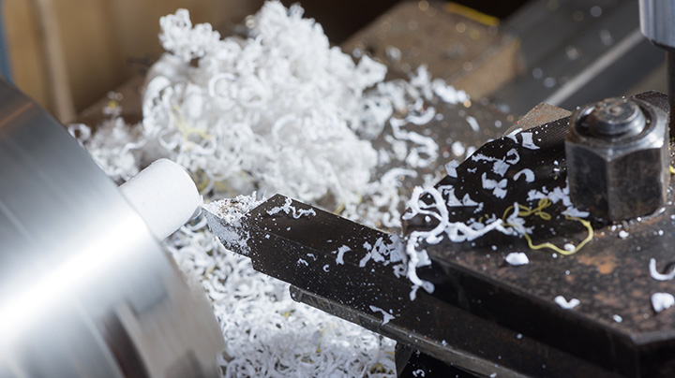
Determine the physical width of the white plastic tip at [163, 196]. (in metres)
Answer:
Close to 0.018 m.
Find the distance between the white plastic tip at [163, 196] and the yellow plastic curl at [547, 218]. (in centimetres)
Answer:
Close to 10.0 cm.
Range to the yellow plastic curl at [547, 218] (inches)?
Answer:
About 12.6 in from the camera.
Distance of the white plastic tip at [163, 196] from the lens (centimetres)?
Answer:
Roughly 34.1 cm from the viewpoint.
